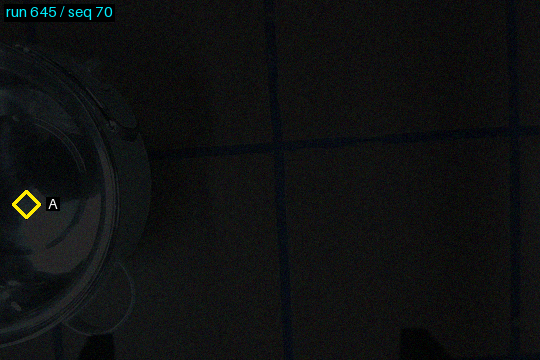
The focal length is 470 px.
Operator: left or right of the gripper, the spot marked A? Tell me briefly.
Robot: left
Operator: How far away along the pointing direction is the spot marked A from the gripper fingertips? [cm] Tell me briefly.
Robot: 26.8 cm in the pointing direction.
